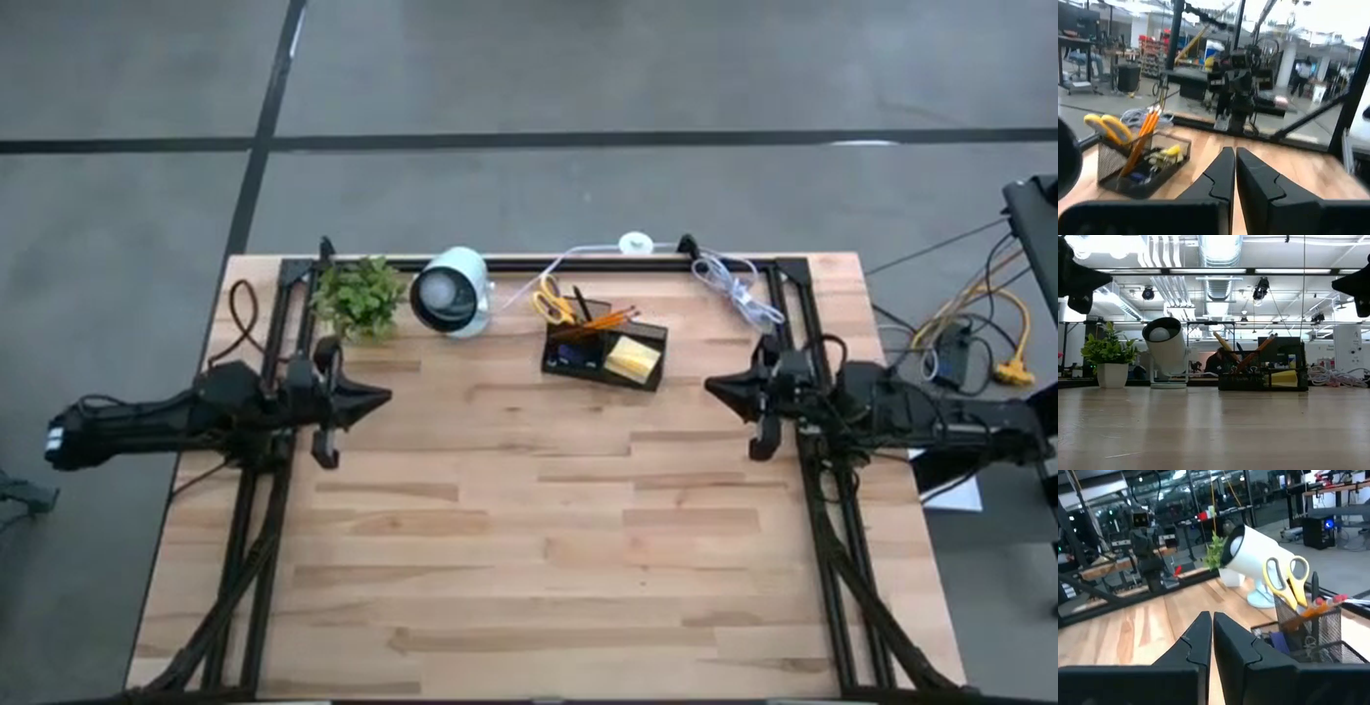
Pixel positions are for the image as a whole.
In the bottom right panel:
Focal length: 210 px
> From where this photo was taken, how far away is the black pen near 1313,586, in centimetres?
~33.7 cm
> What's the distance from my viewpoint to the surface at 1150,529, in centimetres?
~56.4 cm
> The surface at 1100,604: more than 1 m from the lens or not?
no
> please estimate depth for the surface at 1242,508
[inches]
~181.9 in
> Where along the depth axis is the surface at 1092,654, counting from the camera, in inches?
~19.3 in
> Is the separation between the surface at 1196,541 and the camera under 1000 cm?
yes
